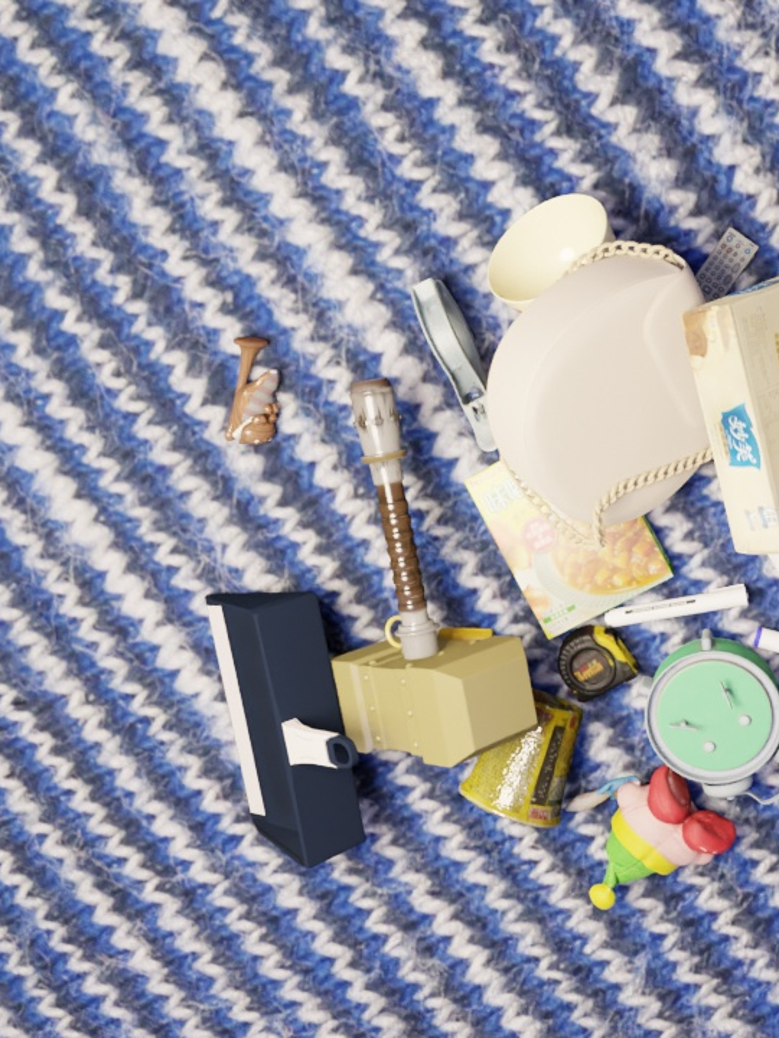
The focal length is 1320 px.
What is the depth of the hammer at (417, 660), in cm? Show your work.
Opposite edges: (365, 380), (452, 766)
True span across the view ≈ 34.7 cm
Span in the image = √((452 − 365)² + (766 − 380)²) = 396 px
Distance = focal length × true span / span in the image = 1320 × 34.7 / 396 = 115.7 cm
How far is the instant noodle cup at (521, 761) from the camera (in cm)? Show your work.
Opposite edges: (547, 693), (503, 817)
True span across the view ≈ 12.2 cm
Span in the image = √((547 − 503)² + (817 − 693)²) = 132 px
Distance = focal length × true span / span in the image = 1320 × 12.2 / 132 = 122.0 cm
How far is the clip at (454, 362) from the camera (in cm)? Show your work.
Opposite edges: (415, 284), (496, 448)
True span across the view ≈ 16.5 cm
Span in the image = √((496 − 415)² + (448 − 284)²) = 183 px
Distance = focal length × true span / span in the image = 1320 × 16.5 / 183 = 119.0 cm
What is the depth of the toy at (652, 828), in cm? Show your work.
Opposite edges: (588, 894), (734, 825)
True span across the view ≈ 14.9 cm
Span in the image = √((734 − 588)² + (894 − 825)²) = 161 px
Distance = focal length × true span / span in the image = 1320 × 14.9 / 161 = 122.2 cm
